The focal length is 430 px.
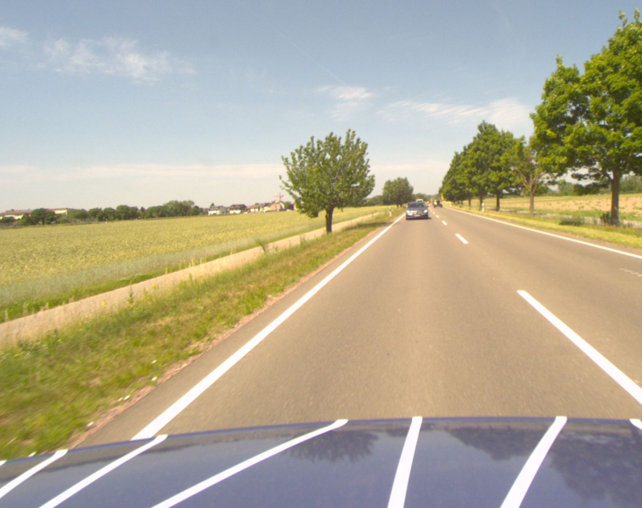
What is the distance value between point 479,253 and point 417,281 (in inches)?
185

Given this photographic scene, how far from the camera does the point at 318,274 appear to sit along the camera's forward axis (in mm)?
10611

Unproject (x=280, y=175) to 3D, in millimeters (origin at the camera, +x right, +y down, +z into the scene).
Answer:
(-2292, -4962, 27713)

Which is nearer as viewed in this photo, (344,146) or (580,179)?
(580,179)

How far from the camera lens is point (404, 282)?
28.8ft

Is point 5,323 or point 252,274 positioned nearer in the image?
point 252,274

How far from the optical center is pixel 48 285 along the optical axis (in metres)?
17.4

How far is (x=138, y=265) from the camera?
21.7 meters

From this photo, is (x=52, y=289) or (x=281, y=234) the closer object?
(x=52, y=289)

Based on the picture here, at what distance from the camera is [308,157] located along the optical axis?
27965 millimetres

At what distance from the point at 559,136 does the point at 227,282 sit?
1602 centimetres

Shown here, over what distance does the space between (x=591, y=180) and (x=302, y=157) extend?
56.6 feet

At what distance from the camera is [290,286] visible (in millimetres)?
9050

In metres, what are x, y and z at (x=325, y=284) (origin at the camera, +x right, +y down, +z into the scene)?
(0.18, 0.61, 8.94)

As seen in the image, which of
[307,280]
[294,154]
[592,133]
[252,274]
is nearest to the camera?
[307,280]

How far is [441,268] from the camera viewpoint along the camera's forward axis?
1020cm

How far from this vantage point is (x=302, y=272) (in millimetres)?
10752

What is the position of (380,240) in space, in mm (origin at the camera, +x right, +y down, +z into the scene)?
(2598, -539, 17658)

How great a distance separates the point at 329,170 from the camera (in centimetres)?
2681

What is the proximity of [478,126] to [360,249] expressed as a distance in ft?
130

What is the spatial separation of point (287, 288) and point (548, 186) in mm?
29679

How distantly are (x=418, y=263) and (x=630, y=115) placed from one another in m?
12.1

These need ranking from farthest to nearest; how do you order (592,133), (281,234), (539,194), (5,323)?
(281,234)
(539,194)
(592,133)
(5,323)
